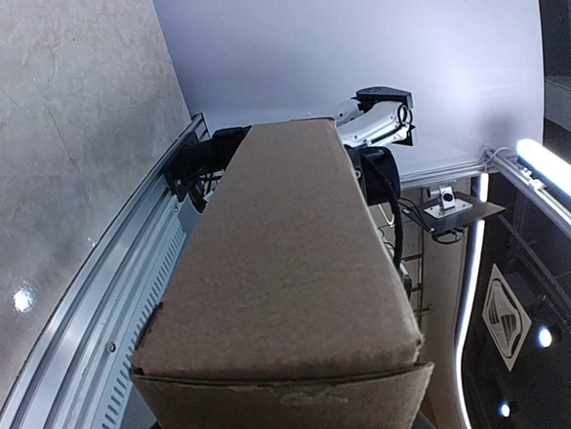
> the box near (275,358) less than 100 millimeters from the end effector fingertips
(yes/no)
Yes
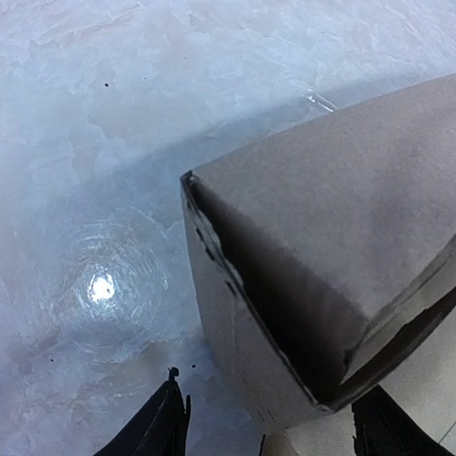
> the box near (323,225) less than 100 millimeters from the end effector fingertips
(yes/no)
Yes
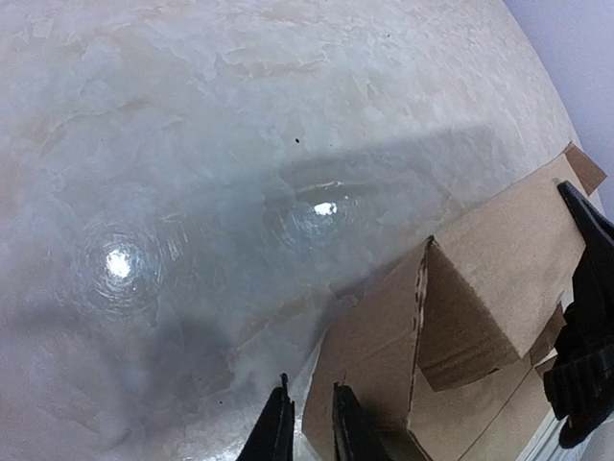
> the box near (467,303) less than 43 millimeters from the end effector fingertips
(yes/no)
No
